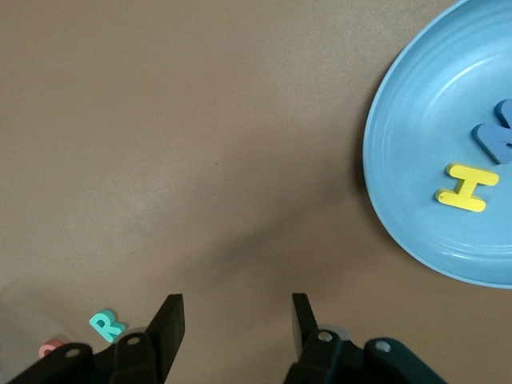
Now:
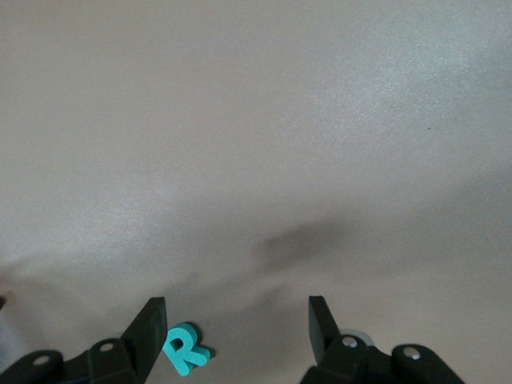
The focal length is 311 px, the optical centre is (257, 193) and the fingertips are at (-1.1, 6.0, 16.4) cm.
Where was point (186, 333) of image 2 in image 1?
[104, 315]
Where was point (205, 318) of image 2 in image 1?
[116, 303]
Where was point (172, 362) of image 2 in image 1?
[101, 334]
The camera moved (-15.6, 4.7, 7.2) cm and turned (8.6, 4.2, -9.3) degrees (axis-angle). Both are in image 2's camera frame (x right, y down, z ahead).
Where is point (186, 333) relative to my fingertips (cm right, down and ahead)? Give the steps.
Match in image 1: (104, 315)
Lens distortion: small
Without the rotation = (104, 315) rotated by (-8.6, -4.2, 9.3) degrees = (38, 347)
Shift in x = 38 - 186 = -148 px
Pixels from centre = 38 - 257 = -219 px
Depth = (focal length × move right - pixels from centre × move ahead) / shift = (311 × (-15.6) - (-219) × 7.2) / (-148) = (-4851.6 - (-1576.8)) / (-148) = -3274.8 / (-148) = 22.1 cm
Right of the camera = (x - centre x) × depth / focal length = (186 - 257) × 22.1 / 311 = -5.0 cm
Down from the camera = (y - centre y) × depth / focal length = (333 - 193) × 22.1 / 311 = 9.9 cm
Offset = (right, down, depth) - fingertips = (-5.0, 9.9, 22.1) - (-1.1, 6.0, 16.4) = (-3.9, 3.9, 5.7) cm
Is that point where the fingertips would close? no
